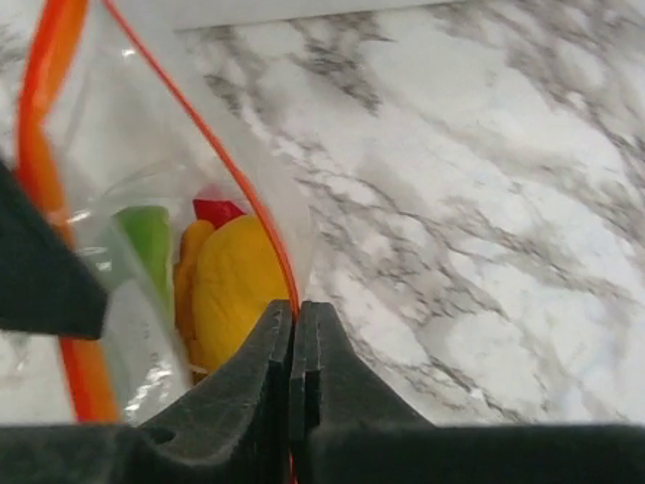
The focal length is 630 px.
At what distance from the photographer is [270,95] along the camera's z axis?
0.421 metres

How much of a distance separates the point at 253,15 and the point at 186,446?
1.349ft

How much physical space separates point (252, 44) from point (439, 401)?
0.868 feet

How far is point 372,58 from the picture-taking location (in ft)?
1.406

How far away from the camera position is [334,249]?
0.397m

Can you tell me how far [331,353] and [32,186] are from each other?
102 millimetres

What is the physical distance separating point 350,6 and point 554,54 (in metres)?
0.145

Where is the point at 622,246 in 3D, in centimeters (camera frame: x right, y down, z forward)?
(19.2, 0.3, 39.8)

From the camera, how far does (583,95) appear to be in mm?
423

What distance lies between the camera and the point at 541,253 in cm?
39.7

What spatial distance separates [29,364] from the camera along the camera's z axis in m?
0.379

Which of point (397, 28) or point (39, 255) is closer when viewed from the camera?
point (39, 255)

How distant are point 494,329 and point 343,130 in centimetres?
16.0

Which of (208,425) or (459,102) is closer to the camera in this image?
(208,425)

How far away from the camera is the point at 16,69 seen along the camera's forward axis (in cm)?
42.4

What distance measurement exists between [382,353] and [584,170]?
0.592 feet

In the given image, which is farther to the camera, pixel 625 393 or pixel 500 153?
pixel 500 153

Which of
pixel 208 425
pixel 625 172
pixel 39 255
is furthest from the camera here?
pixel 625 172

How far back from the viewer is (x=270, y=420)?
0.079 metres

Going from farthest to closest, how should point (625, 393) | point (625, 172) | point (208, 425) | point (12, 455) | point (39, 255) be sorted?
1. point (625, 172)
2. point (625, 393)
3. point (39, 255)
4. point (208, 425)
5. point (12, 455)

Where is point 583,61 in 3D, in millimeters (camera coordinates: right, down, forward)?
(180, -124, 429)

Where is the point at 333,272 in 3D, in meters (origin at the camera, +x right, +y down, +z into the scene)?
(0.007, 0.019, 0.393)

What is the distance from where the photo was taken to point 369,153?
1.351 ft
